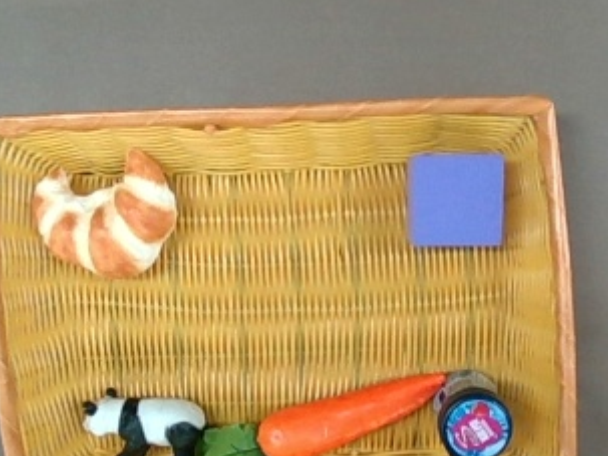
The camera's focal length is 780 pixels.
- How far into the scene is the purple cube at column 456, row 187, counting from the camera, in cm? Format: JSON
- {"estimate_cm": 51.4}
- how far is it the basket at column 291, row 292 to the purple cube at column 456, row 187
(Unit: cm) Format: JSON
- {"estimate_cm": 15.2}
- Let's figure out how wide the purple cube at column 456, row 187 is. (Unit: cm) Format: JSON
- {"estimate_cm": 6.2}
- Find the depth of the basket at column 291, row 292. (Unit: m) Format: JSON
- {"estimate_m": 0.584}
